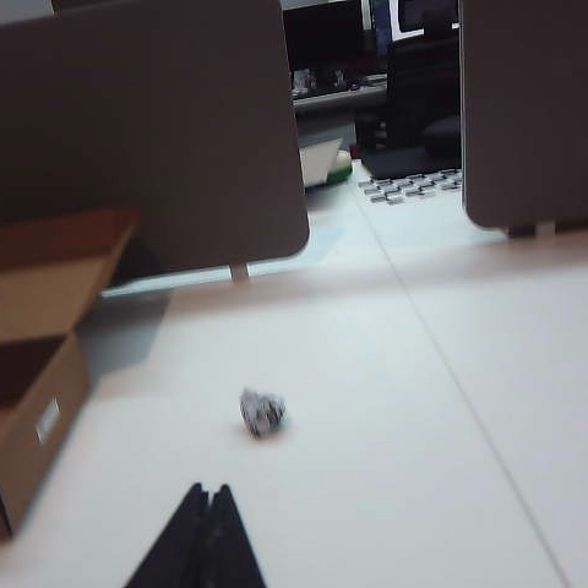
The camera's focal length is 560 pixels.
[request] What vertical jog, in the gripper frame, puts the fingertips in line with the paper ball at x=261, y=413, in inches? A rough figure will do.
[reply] 9 inches down
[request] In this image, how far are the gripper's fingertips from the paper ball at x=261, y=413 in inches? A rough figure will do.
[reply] 13 inches
